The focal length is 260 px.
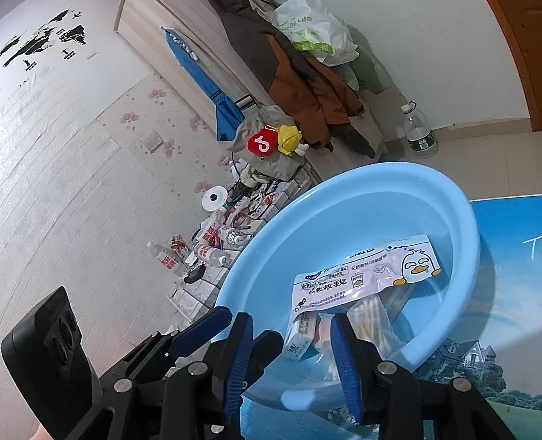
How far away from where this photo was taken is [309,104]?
948 millimetres

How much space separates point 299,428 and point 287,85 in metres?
1.011

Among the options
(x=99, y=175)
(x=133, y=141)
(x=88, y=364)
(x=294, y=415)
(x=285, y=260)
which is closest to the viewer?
(x=88, y=364)

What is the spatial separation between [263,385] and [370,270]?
140 millimetres

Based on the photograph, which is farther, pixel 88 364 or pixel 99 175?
pixel 99 175

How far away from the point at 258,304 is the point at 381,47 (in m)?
1.458

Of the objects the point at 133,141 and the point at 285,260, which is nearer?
the point at 285,260

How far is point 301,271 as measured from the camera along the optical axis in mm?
323

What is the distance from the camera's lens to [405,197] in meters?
0.232

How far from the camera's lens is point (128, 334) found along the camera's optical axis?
3.330 ft

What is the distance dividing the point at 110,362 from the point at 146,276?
19.40 inches

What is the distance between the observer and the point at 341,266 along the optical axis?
260 millimetres

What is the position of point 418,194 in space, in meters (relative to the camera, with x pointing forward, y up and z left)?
(0.211, 0.027, -0.136)

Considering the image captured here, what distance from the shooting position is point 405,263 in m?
0.206

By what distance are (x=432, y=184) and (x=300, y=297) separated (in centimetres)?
17.1

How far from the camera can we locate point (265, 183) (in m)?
1.185

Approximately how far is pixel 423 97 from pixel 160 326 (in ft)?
6.126

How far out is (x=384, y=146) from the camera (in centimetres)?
155.3

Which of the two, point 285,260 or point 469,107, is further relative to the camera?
point 469,107

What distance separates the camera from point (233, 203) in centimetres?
116.8

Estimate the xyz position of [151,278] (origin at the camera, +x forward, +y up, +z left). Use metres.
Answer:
(1.112, -0.264, 0.576)

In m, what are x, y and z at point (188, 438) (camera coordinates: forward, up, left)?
(0.044, -0.053, 0.022)

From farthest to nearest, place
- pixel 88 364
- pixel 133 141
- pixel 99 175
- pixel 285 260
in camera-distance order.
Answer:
pixel 133 141 → pixel 99 175 → pixel 285 260 → pixel 88 364
